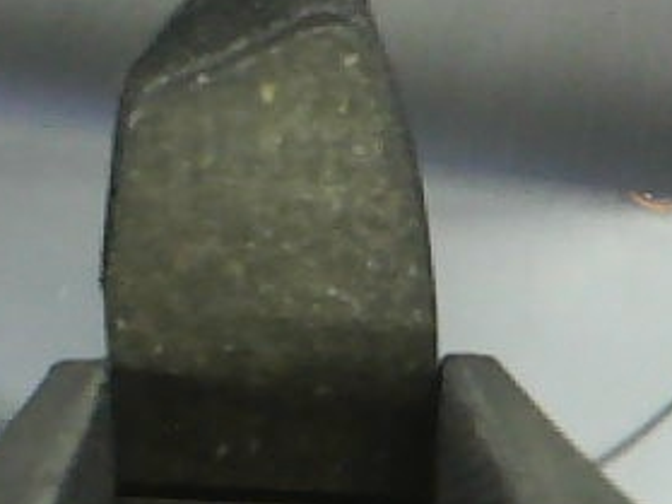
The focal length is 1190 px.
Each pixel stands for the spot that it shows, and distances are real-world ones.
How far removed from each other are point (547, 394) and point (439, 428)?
116.9cm

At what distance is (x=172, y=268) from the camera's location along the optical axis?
121mm

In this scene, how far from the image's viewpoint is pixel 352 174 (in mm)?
123

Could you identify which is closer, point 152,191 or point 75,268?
point 152,191

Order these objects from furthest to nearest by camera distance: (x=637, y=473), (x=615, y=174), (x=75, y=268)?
(x=75, y=268) → (x=637, y=473) → (x=615, y=174)

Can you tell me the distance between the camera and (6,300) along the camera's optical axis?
1.324 meters

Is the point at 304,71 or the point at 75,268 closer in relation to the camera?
the point at 304,71

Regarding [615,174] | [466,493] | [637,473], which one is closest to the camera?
[466,493]

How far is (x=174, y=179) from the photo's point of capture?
0.399ft

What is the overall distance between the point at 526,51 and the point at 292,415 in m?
0.303

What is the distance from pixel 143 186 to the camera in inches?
4.77

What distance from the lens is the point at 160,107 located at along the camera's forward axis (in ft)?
0.400

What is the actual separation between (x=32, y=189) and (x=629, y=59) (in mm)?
1111

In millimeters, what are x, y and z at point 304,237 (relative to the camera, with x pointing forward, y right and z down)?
(123, -3, -1)

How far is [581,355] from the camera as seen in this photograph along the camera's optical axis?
1.298 m

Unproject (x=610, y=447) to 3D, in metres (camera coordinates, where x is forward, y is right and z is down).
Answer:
(1.233, 0.272, 0.193)

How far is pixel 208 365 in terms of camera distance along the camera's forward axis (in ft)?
0.401

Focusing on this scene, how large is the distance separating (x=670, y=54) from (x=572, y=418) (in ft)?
2.919

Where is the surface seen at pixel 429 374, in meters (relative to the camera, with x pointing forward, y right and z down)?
(0.124, 0.010, 0.012)

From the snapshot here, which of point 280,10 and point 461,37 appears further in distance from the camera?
point 461,37

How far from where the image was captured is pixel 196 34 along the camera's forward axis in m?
0.125

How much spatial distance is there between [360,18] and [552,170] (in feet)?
0.932

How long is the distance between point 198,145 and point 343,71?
17 millimetres
